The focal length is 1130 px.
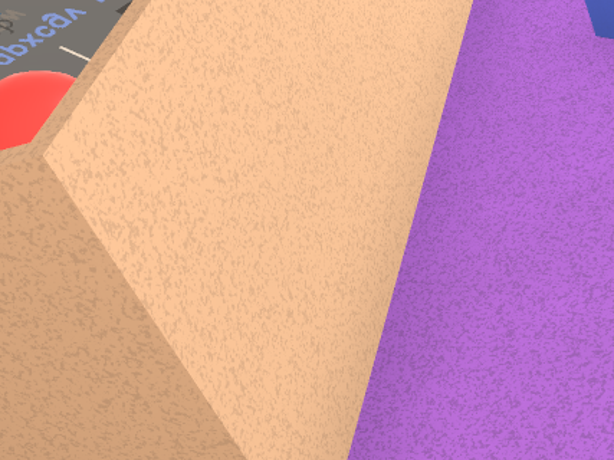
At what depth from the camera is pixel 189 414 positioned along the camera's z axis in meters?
0.33

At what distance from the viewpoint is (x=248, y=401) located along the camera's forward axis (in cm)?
34.6

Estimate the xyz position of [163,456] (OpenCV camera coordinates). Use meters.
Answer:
(-0.044, 0.070, 0.349)

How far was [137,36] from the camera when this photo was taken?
1.070ft

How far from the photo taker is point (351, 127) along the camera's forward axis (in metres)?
0.46

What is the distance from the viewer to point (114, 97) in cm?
31.1

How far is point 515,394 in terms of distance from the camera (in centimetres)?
39.0

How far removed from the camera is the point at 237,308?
350mm

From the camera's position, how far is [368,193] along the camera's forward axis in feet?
1.51

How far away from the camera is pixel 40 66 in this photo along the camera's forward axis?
598mm
